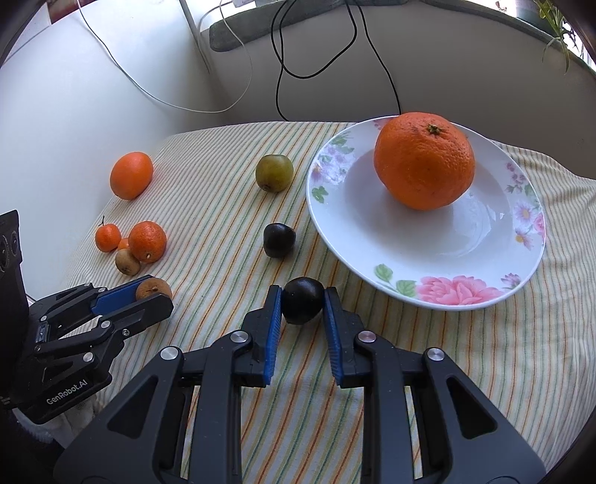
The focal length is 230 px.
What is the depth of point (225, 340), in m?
0.07
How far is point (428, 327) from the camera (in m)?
0.11
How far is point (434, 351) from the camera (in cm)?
6.5
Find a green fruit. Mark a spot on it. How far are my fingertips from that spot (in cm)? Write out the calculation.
Where the fingertips would meet: pixel (301, 298), depth ≈ 12.9 cm
Green fruit: pixel (274, 172), depth ≈ 18.3 cm
Forward = object depth - fingertip depth = 18.3 - 12.9 = 5.4 cm
Right of the fingertips ≈ -2.2 cm
Down from the fingertips ≈ -8.8 cm
Total distance = √(forward² + right² + down²) = √(5.4² + (-2.2)² + (-8.8)²) = 10.6 cm
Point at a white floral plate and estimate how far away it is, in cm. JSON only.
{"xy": [466, 254], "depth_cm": 11.8}
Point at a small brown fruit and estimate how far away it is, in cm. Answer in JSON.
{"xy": [152, 286], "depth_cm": 13.1}
